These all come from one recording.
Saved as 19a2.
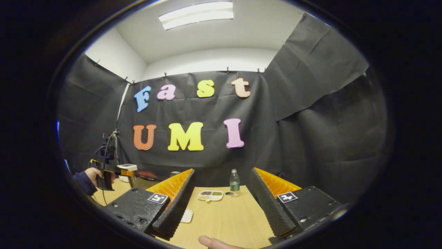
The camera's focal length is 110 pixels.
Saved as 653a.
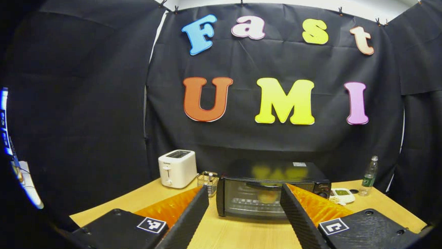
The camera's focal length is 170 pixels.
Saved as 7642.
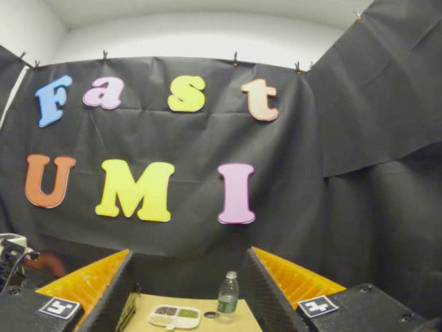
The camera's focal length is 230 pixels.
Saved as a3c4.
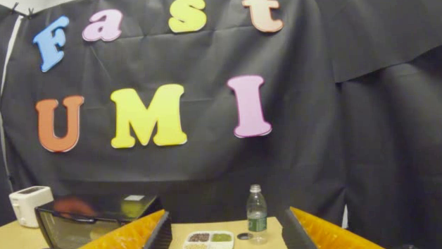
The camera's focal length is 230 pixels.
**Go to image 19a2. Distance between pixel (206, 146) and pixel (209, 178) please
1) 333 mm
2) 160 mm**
1) 333 mm

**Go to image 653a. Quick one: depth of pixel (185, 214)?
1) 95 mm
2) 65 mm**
1) 95 mm

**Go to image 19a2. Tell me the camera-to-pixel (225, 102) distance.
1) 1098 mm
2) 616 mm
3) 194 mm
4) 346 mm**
1) 1098 mm

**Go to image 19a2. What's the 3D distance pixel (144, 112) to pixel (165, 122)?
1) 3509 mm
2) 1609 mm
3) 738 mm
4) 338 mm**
4) 338 mm

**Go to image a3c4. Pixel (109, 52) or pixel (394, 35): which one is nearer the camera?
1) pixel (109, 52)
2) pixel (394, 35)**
2) pixel (394, 35)

